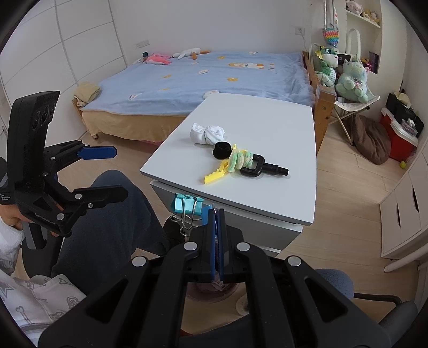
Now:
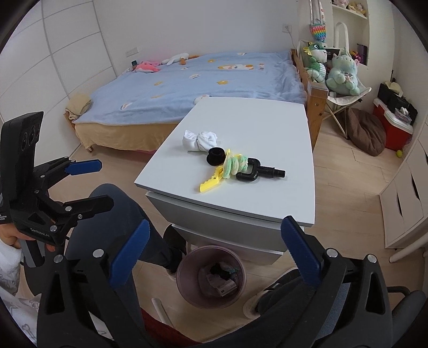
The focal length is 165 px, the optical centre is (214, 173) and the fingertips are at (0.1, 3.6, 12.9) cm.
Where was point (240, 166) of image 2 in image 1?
[245, 161]
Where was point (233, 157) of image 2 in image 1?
[238, 152]
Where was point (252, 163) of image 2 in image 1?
[257, 160]
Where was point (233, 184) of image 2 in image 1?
[237, 178]
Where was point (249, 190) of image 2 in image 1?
[252, 185]
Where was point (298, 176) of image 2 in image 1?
[301, 176]
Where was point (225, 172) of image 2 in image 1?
[230, 166]
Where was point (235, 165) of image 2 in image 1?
[240, 160]
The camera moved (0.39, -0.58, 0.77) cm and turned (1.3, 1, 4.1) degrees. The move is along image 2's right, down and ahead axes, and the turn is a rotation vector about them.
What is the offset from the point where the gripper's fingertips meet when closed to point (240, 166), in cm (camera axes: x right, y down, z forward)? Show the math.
In image 1: (245, 161)
Lens distortion: small
Without the rotation = (245, 161) rotated by (-1.3, -1, -4.1) degrees = (241, 163)
Shift in y = 163 - 166 = -3 px, too small to triangulate
Estimated depth ≈ 27.5 cm
Right of the camera = (x - centre x) × depth / focal length = (240 - 214) × 27.5 / 165 = 4.3 cm
Down from the camera = (y - centre y) × depth / focal length = (166 - 173) × 27.5 / 165 = -1.2 cm
Offset = (right, down, depth) - fingertips = (4.3, -1.2, 27.5) - (0.1, 3.6, 12.9) = (4.2, -4.8, 14.6) cm
Between the fingers? no
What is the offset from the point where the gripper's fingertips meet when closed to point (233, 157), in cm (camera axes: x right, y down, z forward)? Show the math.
In image 1: (238, 152)
Lens distortion: small
Without the rotation = (238, 152) rotated by (-1.3, -1, -4.1) degrees = (234, 154)
Shift in y = 154 - 157 = -3 px, too small to triangulate
Estimated depth ≈ 28.2 cm
Right of the camera = (x - centre x) × depth / focal length = (233 - 214) × 28.2 / 165 = 3.2 cm
Down from the camera = (y - centre y) × depth / focal length = (157 - 173) × 28.2 / 165 = -2.7 cm
Offset = (right, down, depth) - fingertips = (3.2, -2.7, 28.2) - (0.1, 3.6, 12.9) = (3.1, -6.3, 15.3) cm
Between the fingers? no
